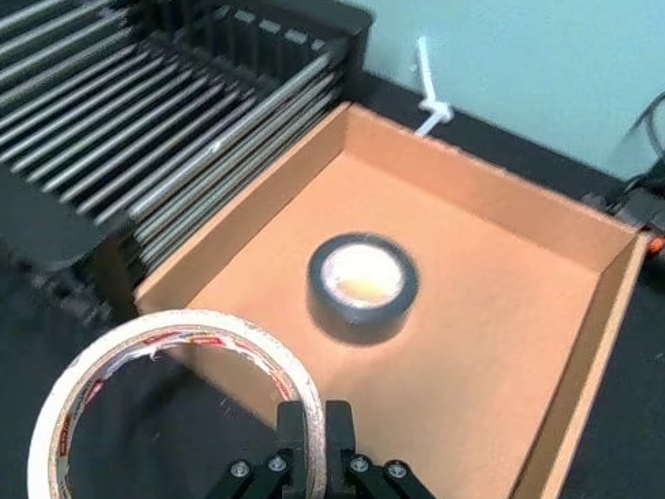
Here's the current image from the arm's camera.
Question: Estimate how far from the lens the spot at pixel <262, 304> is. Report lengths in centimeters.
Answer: About 30.0 cm.

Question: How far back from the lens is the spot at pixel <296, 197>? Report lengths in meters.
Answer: 0.358 m from the camera.

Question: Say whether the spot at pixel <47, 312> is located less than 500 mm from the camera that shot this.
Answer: Yes.

